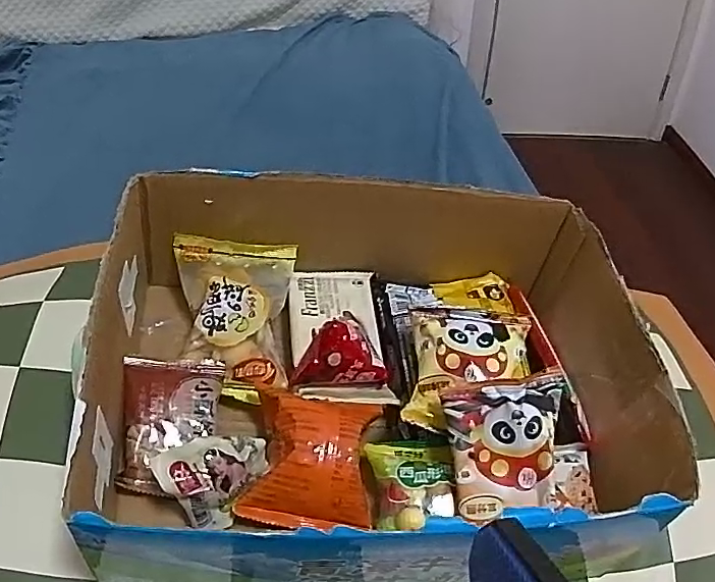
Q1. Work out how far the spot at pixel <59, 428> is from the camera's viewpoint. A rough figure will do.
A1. 36 cm

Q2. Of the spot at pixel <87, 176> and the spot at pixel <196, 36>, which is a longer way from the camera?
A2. the spot at pixel <196, 36>

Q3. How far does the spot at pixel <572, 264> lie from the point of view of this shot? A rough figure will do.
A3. 46 cm

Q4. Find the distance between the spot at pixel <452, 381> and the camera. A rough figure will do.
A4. 38 cm

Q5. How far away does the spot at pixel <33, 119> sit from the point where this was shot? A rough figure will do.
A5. 121 cm

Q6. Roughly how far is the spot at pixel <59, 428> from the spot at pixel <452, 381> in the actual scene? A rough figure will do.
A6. 25 cm

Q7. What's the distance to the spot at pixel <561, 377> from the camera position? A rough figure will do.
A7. 36 cm

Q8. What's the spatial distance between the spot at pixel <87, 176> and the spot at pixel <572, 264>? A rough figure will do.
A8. 95 cm

